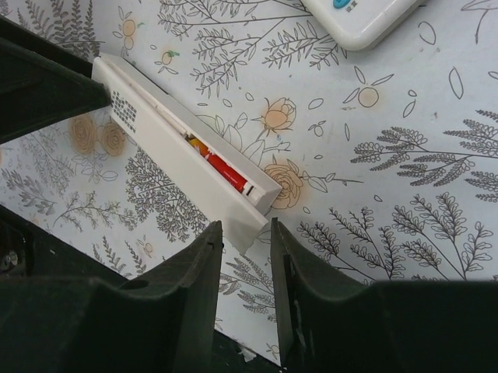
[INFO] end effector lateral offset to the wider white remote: right by 4 cm
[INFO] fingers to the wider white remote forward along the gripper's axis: 5 cm
